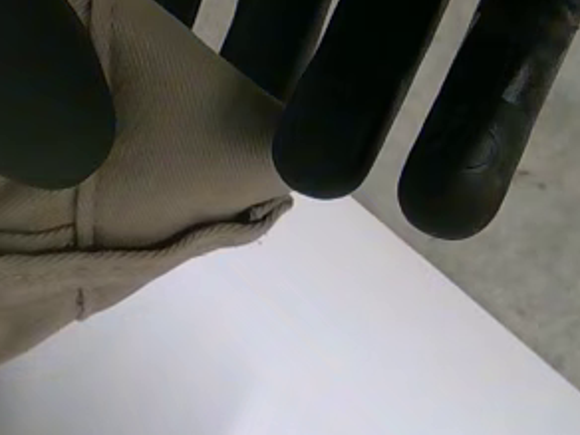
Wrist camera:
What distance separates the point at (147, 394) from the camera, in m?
0.324 m
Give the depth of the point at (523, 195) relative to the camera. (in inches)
25.9 in
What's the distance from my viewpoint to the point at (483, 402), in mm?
545 mm
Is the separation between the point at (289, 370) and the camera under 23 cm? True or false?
False
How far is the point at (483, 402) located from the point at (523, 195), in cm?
19.1 cm
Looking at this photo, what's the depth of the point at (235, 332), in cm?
40.2 cm
